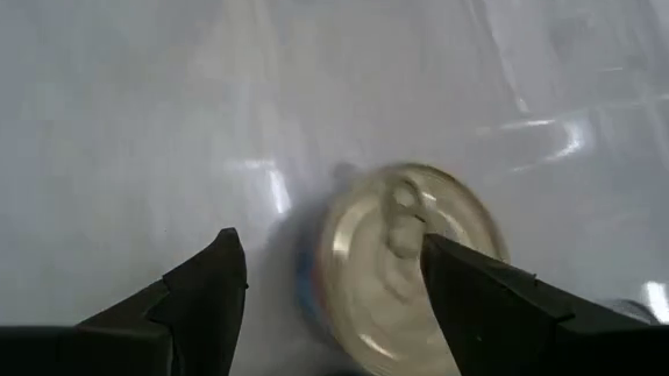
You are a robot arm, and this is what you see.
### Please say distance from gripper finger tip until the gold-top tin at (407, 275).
Approx. 1.8 inches

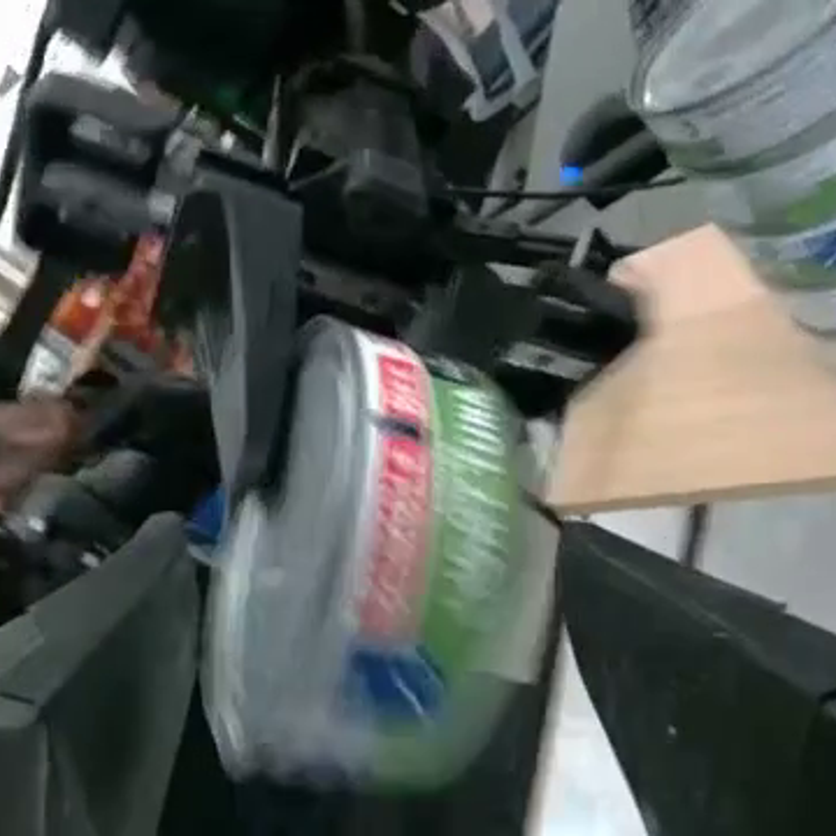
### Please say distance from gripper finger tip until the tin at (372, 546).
Approx. 1.1 inches

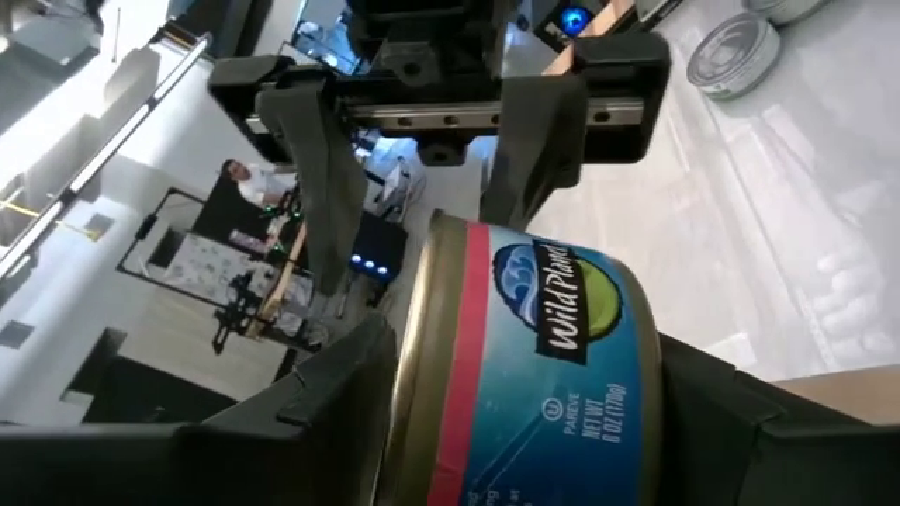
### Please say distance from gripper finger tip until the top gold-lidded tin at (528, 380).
Approx. 1.3 inches

